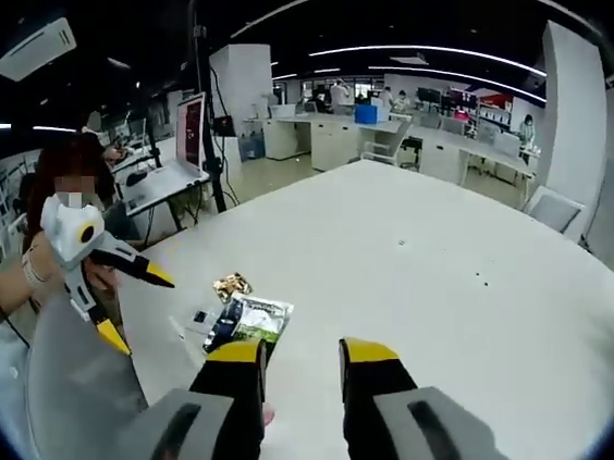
Query: Compute the norm of the vector from point (261, 52) to point (498, 185).
[1] 19.60 metres
[2] 9.66 metres
[3] 4.76 metres
[4] 39.78 metres
Result: 3
Query: I'd like to know which is nearer the camera: point (498, 185) or point (261, 52).
[1] point (261, 52)
[2] point (498, 185)
Result: 2
Query: Where along the depth axis is point (310, 89), counting from the camera?
[1] 7.11 metres
[2] 3.27 metres
[3] 4.82 metres
Result: 3
